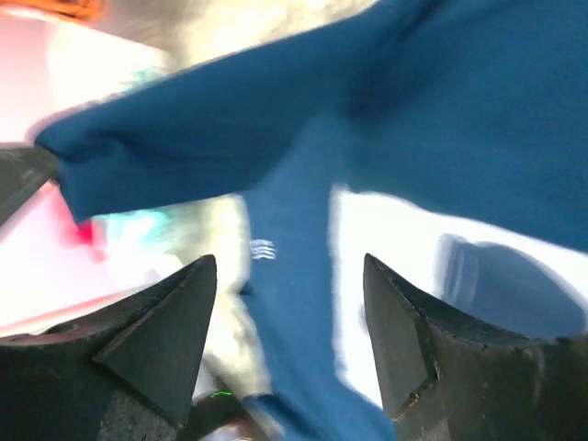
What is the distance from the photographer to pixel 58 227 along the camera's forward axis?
25.49 inches

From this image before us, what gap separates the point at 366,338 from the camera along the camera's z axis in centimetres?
28.4

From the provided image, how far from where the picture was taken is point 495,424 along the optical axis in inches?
2.06

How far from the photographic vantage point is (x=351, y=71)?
0.200 meters

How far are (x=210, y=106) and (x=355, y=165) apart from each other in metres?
0.108

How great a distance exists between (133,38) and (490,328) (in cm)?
70.3

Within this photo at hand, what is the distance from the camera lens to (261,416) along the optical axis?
0.518 m

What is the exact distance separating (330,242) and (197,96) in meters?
0.158

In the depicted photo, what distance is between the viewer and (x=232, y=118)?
0.198 m

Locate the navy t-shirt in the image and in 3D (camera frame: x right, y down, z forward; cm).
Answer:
(441, 120), at (7.5, -5.2, 19.2)

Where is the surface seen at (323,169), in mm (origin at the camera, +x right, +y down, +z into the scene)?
(17, -38, 279)

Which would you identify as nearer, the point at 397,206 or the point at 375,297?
the point at 375,297

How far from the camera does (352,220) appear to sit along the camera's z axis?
0.877 ft

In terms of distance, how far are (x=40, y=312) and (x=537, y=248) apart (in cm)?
78.7

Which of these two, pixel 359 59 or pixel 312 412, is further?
pixel 312 412

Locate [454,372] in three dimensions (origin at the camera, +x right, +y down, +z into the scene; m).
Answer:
(0.025, 0.025, 0.058)

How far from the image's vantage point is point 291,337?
0.384m

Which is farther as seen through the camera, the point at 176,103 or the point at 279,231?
the point at 279,231
